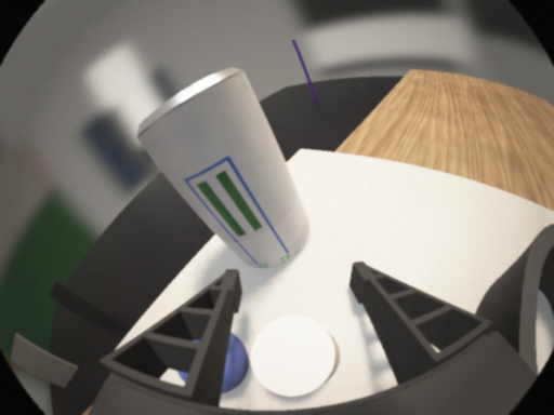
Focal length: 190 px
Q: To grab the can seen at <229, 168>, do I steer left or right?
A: Left
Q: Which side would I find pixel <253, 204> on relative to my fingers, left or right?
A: Left
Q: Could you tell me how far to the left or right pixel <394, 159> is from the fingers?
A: Right 109 mm
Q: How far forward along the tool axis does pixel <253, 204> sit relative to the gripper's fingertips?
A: About 9 mm
